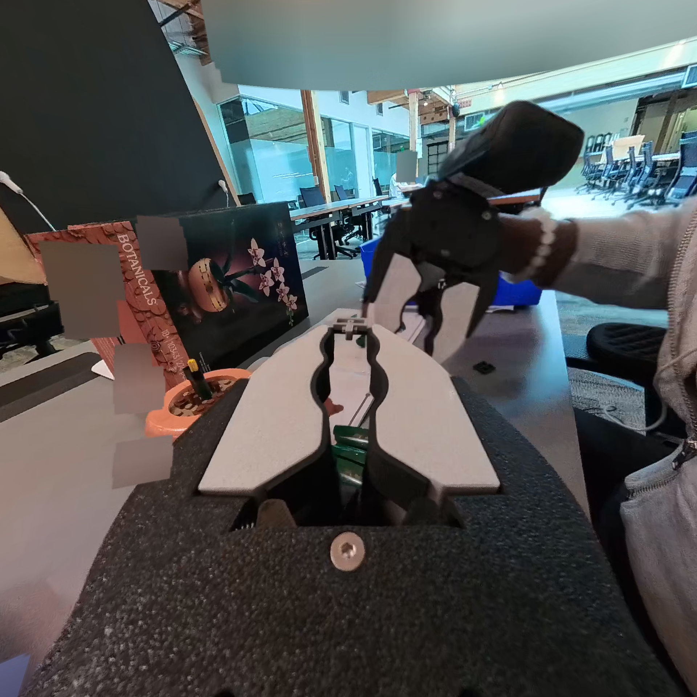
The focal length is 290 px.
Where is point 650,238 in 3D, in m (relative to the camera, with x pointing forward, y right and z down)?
(0.261, 0.270, -0.098)

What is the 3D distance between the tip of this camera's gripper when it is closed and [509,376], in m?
0.238

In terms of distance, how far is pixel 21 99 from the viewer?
29.9 centimetres

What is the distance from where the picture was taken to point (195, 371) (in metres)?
0.200

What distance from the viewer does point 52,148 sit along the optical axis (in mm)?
314

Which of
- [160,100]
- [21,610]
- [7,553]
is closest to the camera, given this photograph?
[21,610]

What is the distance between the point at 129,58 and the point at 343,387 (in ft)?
1.688

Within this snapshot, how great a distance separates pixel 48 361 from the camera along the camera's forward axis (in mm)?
488

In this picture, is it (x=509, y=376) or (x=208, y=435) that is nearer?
(x=208, y=435)

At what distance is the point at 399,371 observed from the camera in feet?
0.318

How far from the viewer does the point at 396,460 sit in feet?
0.225

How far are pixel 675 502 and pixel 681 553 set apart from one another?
0.032 metres

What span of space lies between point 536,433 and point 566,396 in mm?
65

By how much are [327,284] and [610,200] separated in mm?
6353

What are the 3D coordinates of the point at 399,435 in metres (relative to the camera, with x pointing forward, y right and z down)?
(0.075, 0.013, 0.022)

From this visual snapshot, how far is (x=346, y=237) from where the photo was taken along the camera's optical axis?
4.614 metres

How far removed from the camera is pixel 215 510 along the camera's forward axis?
60mm

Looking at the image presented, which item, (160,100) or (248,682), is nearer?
(248,682)

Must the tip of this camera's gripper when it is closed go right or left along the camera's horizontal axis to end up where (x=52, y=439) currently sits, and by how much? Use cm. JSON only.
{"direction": "left", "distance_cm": 30.7}

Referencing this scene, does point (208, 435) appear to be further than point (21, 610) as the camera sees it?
No

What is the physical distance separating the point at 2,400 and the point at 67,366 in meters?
0.085

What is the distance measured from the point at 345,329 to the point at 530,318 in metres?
0.394

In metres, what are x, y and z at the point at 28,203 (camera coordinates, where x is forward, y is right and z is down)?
(0.296, -0.324, -0.147)

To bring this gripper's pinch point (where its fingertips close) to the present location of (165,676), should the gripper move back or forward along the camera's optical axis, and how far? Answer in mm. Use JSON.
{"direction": "back", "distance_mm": 106}

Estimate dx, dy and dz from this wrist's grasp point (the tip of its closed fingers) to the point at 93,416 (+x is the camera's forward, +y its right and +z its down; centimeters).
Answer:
(18.6, -28.8, 8.5)

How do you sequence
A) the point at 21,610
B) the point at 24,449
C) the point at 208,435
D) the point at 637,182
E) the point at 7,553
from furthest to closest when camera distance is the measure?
the point at 637,182, the point at 24,449, the point at 7,553, the point at 21,610, the point at 208,435

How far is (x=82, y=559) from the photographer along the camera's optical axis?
188 millimetres
